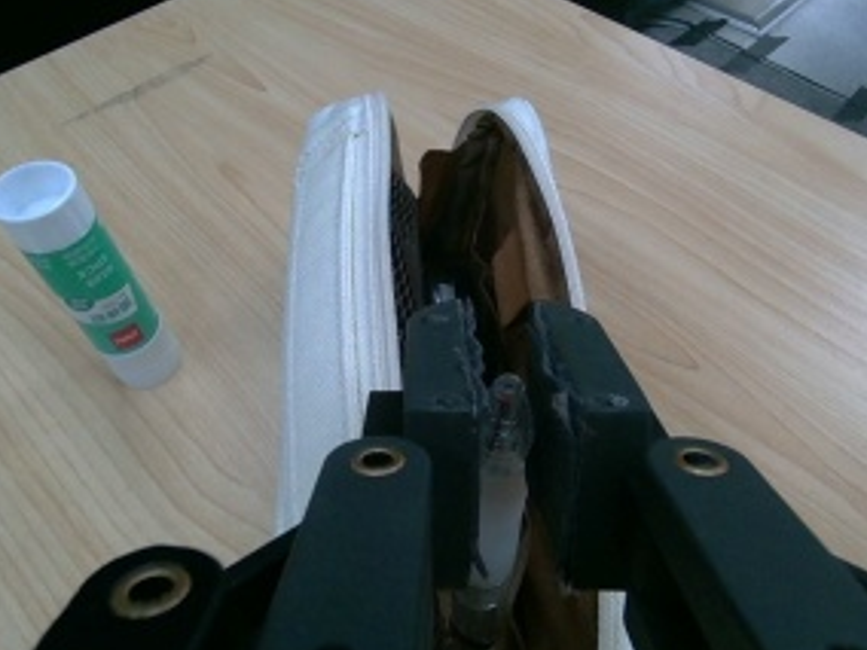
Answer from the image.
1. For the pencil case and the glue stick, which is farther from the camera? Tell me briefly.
The glue stick is the more distant one.
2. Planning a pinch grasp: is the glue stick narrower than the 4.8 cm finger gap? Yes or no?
yes
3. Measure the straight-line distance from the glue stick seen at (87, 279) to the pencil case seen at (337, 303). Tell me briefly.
The distance is about 10.9 cm.
